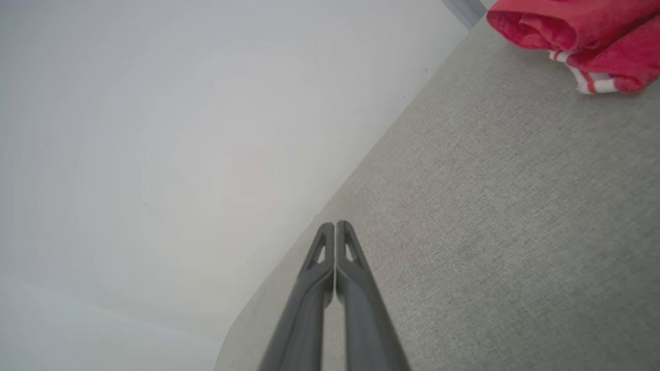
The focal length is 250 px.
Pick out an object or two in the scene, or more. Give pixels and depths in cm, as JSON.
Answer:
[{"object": "red roll", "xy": [572, 25], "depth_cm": 14.5}]

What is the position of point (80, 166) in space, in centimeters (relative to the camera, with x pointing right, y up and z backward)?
(-52.7, 3.7, -51.5)

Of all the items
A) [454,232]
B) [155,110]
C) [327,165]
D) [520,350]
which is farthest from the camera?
[327,165]

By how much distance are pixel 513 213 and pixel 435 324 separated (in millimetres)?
93

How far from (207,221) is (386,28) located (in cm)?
60.3

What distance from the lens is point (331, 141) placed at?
601 mm

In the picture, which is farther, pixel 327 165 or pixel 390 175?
pixel 327 165

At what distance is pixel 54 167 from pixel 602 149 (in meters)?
0.823

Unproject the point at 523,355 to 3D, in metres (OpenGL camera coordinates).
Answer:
(0.105, -0.093, -0.130)

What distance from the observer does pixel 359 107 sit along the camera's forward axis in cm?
57.1

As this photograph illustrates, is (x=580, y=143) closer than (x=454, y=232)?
Yes

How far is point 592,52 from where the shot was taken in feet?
0.496

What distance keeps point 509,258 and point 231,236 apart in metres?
0.630

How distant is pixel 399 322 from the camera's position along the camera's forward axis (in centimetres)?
20.1

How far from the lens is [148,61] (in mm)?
441

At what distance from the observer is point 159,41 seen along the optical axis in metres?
0.431

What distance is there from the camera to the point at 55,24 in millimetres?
378

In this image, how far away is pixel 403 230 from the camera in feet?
0.797
